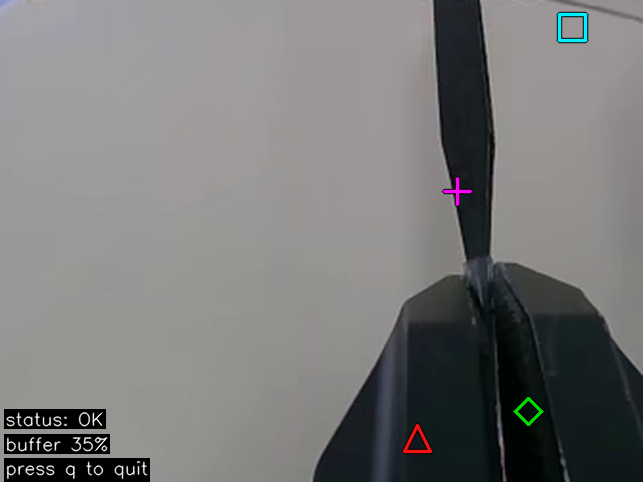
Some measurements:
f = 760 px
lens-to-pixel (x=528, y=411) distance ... 66 millimeters
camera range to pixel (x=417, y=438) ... 62 millimeters
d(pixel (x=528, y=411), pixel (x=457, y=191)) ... 50 millimeters
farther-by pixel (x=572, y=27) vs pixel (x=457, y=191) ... 60 millimeters
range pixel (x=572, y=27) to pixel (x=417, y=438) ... 136 millimeters
